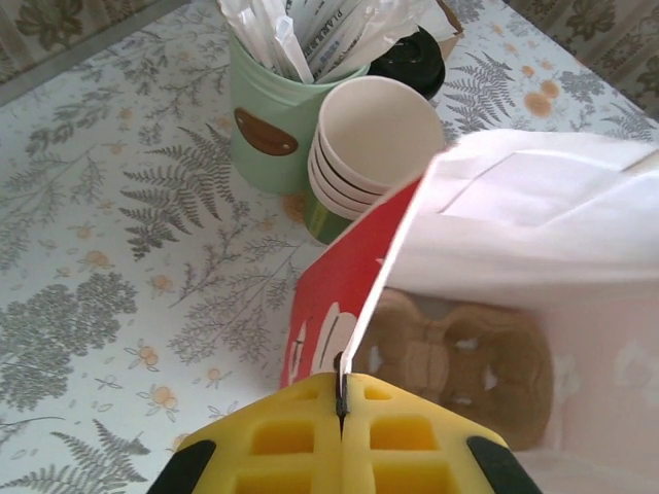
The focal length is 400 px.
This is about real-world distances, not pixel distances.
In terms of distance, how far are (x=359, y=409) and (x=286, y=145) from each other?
0.925 feet

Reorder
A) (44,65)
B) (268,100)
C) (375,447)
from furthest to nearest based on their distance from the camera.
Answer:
(44,65), (268,100), (375,447)

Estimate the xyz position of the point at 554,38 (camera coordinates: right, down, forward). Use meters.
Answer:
(0.368, -0.347, 0.659)

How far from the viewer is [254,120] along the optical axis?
0.314 m

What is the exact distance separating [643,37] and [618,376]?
1.963 ft

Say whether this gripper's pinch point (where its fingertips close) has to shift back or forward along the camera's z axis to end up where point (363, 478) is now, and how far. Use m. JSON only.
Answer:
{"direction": "back", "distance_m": 0.039}

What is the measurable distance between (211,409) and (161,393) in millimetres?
42

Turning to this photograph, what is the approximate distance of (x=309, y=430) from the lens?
70mm

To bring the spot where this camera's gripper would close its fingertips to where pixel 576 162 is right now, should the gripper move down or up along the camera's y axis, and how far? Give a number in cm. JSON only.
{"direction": "up", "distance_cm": 5.8}

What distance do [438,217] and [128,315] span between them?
0.292 metres

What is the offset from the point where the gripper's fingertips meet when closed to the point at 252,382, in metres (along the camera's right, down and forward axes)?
(-0.070, 0.080, 0.247)

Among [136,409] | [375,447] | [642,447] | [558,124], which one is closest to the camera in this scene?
[375,447]

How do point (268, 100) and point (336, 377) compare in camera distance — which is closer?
point (336, 377)

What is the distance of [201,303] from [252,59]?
206mm

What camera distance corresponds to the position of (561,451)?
10.09 inches

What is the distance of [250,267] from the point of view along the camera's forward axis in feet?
1.231

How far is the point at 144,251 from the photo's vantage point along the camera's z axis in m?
0.358

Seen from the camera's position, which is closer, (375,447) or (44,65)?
(375,447)

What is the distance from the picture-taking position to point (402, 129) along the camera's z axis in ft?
0.953

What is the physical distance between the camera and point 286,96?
27.6 centimetres

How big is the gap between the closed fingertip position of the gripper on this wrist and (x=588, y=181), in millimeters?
98

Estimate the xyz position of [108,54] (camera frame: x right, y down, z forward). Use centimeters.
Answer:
(-23.8, -20.5, 42.1)

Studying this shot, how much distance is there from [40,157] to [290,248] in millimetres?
245

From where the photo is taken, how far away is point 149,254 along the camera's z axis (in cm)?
35.9

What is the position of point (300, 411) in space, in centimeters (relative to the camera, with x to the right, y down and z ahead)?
(-0.6, 3.0, 7.4)

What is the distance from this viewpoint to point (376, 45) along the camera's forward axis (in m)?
0.253
